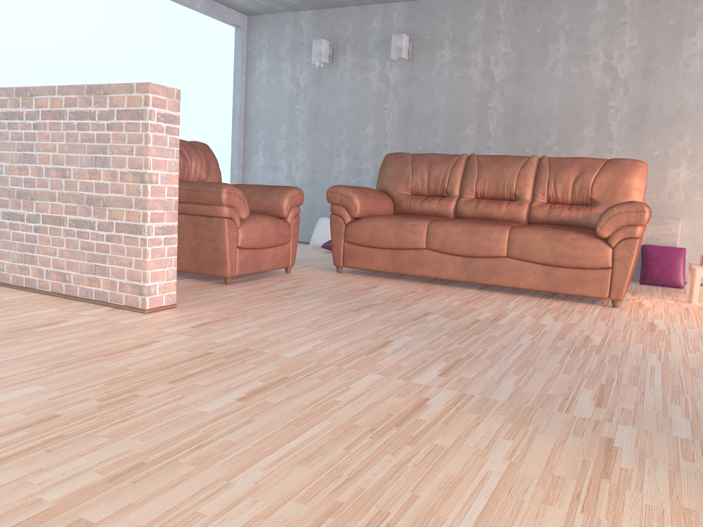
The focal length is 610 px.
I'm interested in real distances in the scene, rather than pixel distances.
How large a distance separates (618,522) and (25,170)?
3.11 metres

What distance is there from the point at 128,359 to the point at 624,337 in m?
2.23

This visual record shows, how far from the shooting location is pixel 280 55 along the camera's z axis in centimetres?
663

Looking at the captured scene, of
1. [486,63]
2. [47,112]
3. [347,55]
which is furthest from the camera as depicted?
[347,55]

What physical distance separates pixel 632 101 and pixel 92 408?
495cm

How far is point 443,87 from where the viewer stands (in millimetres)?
5845

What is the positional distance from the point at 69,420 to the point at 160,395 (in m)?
0.27

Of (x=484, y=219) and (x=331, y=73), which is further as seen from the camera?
(x=331, y=73)

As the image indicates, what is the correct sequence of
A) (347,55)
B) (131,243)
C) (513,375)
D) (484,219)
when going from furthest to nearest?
(347,55) → (484,219) → (131,243) → (513,375)

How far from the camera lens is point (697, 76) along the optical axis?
16.1 ft

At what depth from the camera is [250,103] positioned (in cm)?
686

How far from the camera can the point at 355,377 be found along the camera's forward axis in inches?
81.4

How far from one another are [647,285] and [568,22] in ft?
7.75

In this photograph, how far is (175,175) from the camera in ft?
9.61

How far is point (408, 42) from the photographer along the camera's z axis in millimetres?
5899

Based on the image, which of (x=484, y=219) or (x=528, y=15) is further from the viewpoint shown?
(x=528, y=15)

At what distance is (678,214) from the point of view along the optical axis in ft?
16.5

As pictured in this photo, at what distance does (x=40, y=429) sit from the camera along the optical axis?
59.6 inches

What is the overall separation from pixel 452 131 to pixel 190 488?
5.07 metres

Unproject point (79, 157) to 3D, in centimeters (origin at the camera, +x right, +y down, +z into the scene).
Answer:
(-132, -52, 296)

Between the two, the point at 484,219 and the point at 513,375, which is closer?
the point at 513,375

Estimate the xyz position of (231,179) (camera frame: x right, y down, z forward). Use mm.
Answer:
(-1378, -962, 6964)

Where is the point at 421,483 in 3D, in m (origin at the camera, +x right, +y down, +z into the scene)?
(0.16, 0.49, 1.34)
